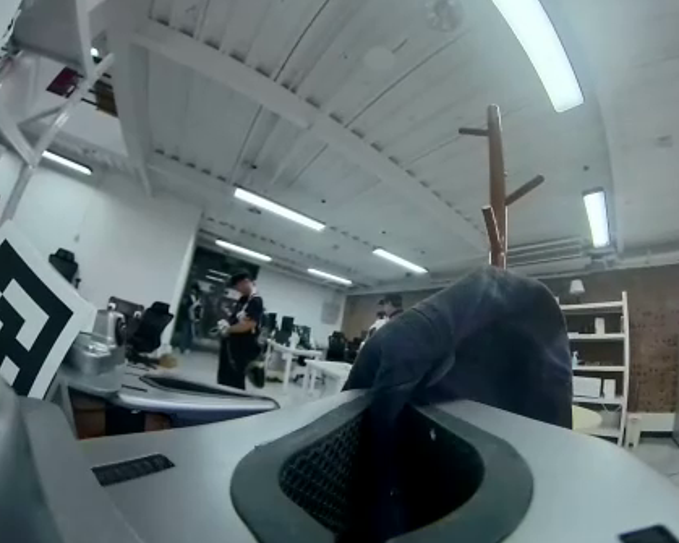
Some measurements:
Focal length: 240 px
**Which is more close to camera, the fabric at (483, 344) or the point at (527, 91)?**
The fabric at (483, 344).

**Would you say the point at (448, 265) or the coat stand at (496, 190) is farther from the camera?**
The point at (448, 265).

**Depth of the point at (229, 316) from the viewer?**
Approx. 2.42 m.

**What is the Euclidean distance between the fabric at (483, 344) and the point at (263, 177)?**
Approx. 3.50 m.

